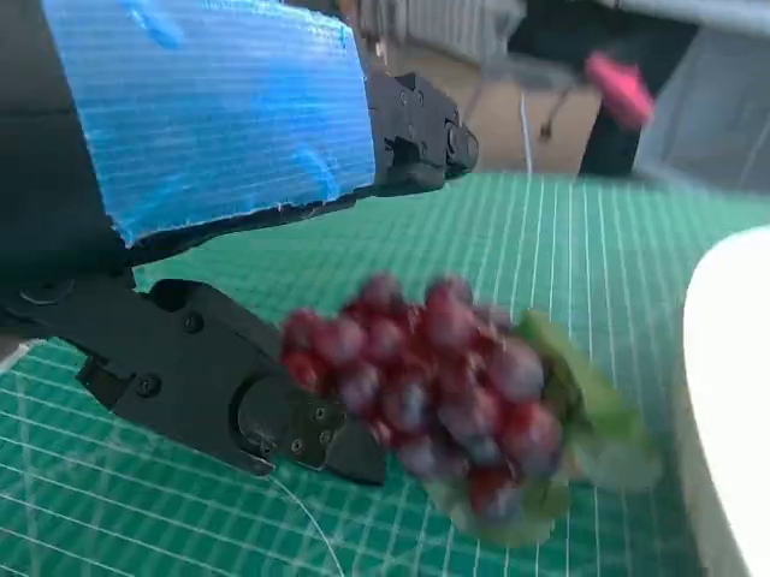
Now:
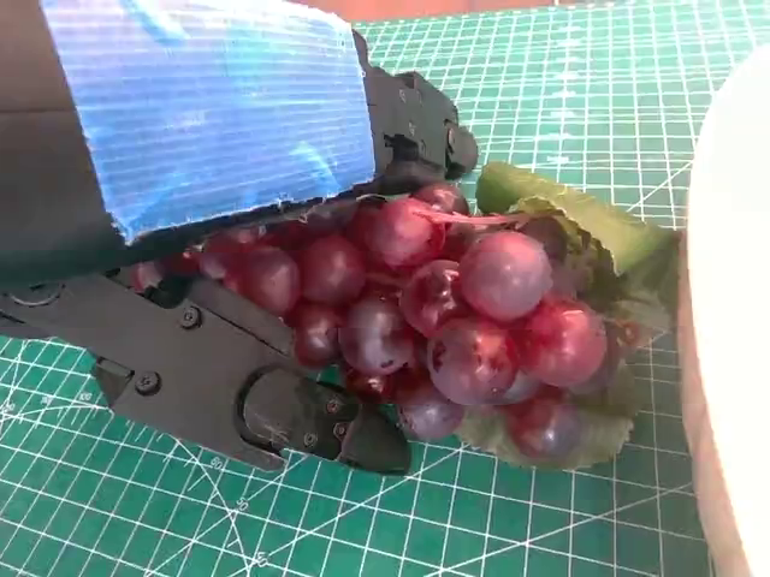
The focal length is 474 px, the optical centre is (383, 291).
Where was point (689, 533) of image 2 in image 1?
out of view
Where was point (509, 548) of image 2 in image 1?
out of view
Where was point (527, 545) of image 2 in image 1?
out of view
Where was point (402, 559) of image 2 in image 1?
out of view
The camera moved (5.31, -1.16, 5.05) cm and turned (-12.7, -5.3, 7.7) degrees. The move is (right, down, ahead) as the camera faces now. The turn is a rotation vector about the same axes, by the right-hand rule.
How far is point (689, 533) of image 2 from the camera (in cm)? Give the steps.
Same point in image 1: out of view, so can't triangulate
Depth by eye ≈ 11.7 cm
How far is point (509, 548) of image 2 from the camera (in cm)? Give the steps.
Same point in image 1: out of view, so can't triangulate
Depth by eye ≈ 12.3 cm
